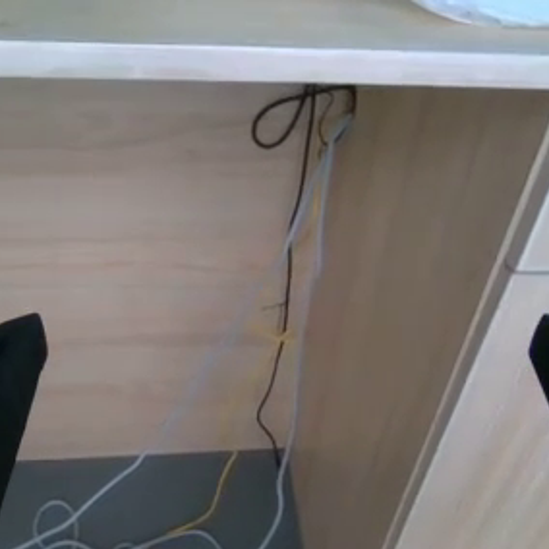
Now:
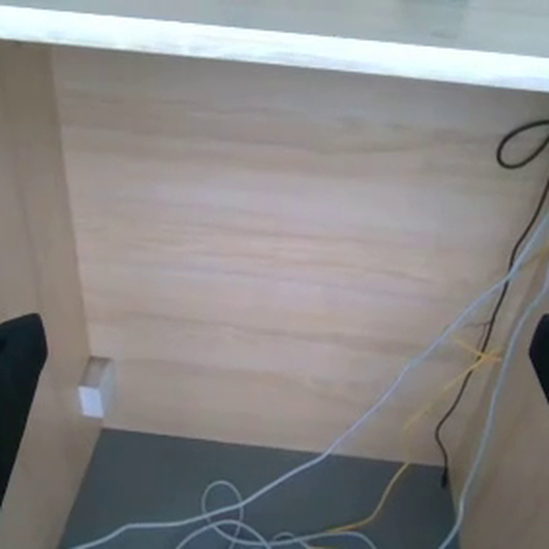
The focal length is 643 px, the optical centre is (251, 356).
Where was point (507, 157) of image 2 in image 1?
[262, 137]
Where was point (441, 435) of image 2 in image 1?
[263, 419]
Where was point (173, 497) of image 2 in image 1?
[1, 527]
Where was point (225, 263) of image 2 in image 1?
[3, 277]
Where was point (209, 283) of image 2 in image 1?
out of view
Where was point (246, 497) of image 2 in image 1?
[74, 514]
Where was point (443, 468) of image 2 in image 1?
[273, 451]
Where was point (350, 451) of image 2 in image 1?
[187, 448]
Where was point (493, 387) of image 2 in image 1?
[303, 366]
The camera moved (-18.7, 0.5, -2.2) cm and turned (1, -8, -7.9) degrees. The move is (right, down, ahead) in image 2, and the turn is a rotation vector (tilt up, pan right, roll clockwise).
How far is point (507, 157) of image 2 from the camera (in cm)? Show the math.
Match in image 1: (262, 137)
Lens distortion: small
With the camera's turn undone = (262, 137) rotated by (-1, 8, 7.9) degrees = (382, 156)
Parallax in x = 382 - 507 = -125 px
Pixels from centre = 382 - 251 = 131 px
Depth = (focal length × move right - pixels from centre × move ahead) / parallax = (643 × (-18.7) - 131 × (-2.2)) / (-125) = (-12024.1 - (-288.2)) / (-125) = -11735.9 / (-125) = 93.9 cm
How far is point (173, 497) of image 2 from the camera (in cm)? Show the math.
Match in image 1: (1, 527)
Lens distortion: small
With the camera's turn undone = (1, 527) rotated by (-1, 8, 7.9) degrees = (78, 503)
Parallax in x = 78 - 173 = -95 px
Pixels from centre = 78 - 251 = -173 px
Depth = (focal length × move right - pixels from centre × move ahead) / parallax = (643 × (-18.7) - (-173) × (-2.2)) / (-95) = (-12024.1 - 380.6) / (-95) = -12404.7 / (-95) = 130.6 cm
